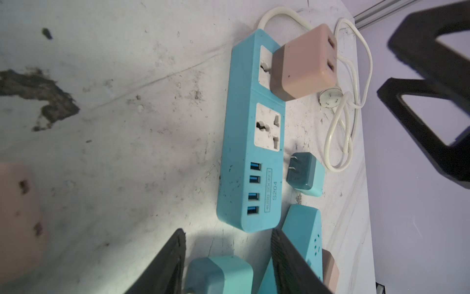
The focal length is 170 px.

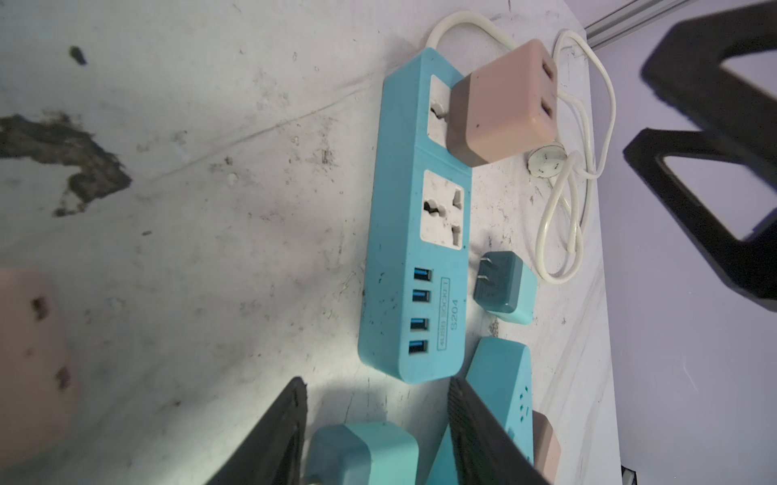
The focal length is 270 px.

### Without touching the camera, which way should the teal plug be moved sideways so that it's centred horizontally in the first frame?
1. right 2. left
2

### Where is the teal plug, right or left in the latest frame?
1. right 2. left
1

